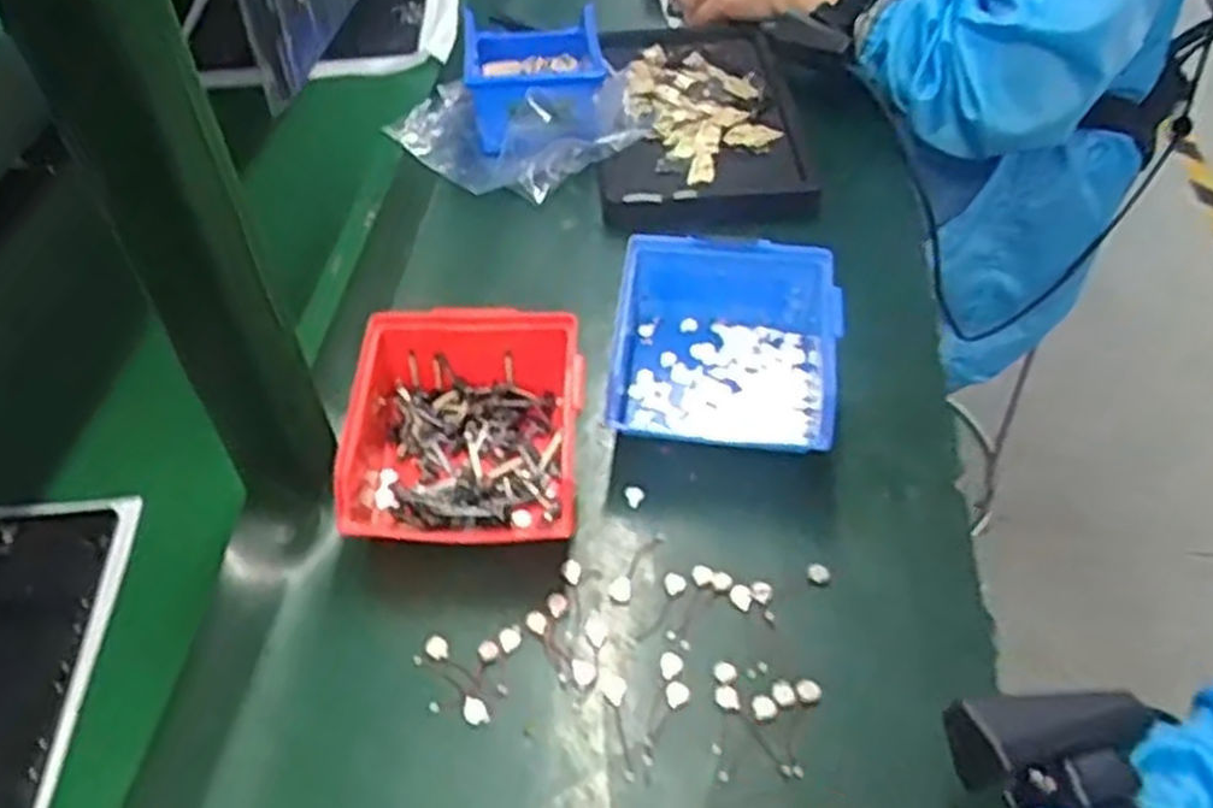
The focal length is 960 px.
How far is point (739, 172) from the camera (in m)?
0.762
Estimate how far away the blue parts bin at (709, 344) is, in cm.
56.5
